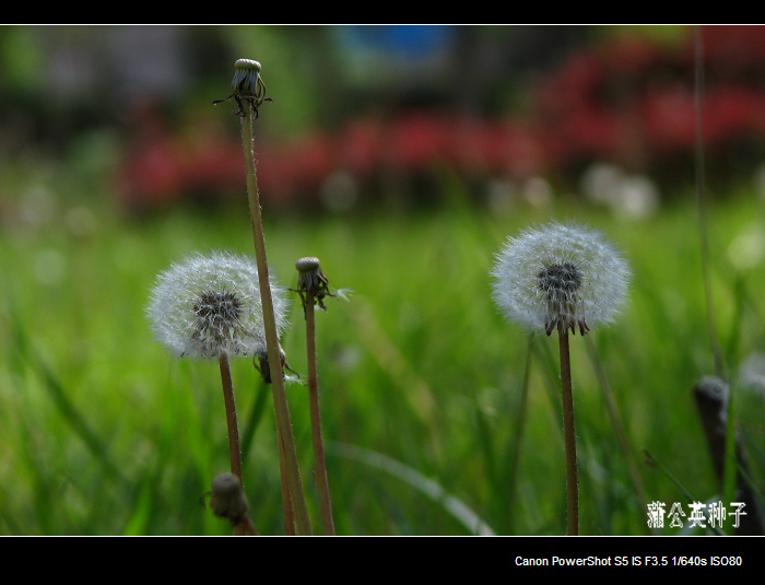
Operator: i need the depth for the dandelion stalk at (255,98)
Round it. Reply in plain English.
Robot: By my estimate, the dandelion stalk at (255,98) is 13 inches from the camera.
Operator: How much distance separates the camera from the white dandelion seed head at (212,307)? Round it. Reply in plain English.
Robot: The distance between the lens and the white dandelion seed head at (212,307) is 15 inches.
Operator: Where along the depth axis is the spot at pixel (533,291), counting from the camera? Round it. Reply in plain English.
Robot: The camera is separated from the spot at pixel (533,291) by 15 inches.
Operator: I want to know how far the spot at pixel (169,326) is from the camera. Round it. Reply in plain English.
Robot: From the lens, the spot at pixel (169,326) is about 15 inches away.
Operator: Tell me how far it is between the dandelion stalk at (255,98) and the white dandelion seed head at (212,307). Round it. Reply in plain English.
Robot: The dandelion stalk at (255,98) and the white dandelion seed head at (212,307) sit about 3 inches from each other.
